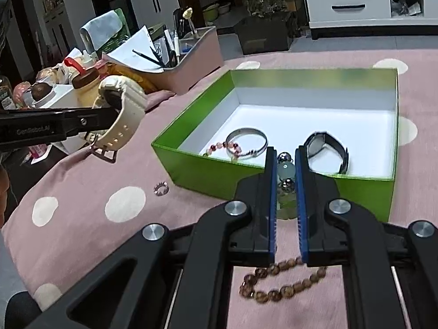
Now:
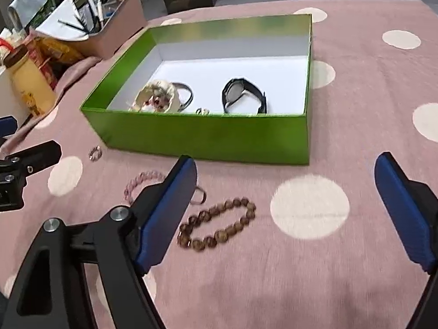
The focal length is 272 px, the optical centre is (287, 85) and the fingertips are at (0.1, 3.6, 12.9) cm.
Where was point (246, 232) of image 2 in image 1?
[314, 290]
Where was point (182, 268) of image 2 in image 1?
[239, 318]
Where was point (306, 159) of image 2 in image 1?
[386, 220]
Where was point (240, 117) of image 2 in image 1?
[326, 176]
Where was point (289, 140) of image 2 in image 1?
[373, 202]
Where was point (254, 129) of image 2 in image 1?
[338, 189]
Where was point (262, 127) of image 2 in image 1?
[347, 187]
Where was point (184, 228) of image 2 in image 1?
[249, 278]
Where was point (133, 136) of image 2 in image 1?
[204, 178]
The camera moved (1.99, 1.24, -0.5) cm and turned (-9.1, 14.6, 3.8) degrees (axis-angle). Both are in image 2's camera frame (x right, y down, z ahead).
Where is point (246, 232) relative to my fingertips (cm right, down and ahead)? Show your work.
Match in image 1: (314, 290)
Lens distortion: too large to triangulate
Depth by eye ~ 21.6 cm
Right of the camera ~ -3.7 cm
Down from the camera ~ 13.2 cm
Offset = (right, down, depth) - fingertips = (-3.7, 13.2, 21.6) - (0.1, 3.6, 12.9) = (-3.8, 9.6, 8.7) cm
If I closed now, would that point be between the fingertips? no
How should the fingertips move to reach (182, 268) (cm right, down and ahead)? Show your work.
Match in image 1: (239, 318)
Lens distortion: too large to triangulate
Depth by eye ~ 18.7 cm
Right of the camera ~ -9.4 cm
Down from the camera ~ 16.3 cm
Offset = (right, down, depth) - fingertips = (-9.4, 16.3, 18.7) - (0.1, 3.6, 12.9) = (-9.5, 12.7, 5.8) cm
If I closed now, would that point be between the fingertips? no
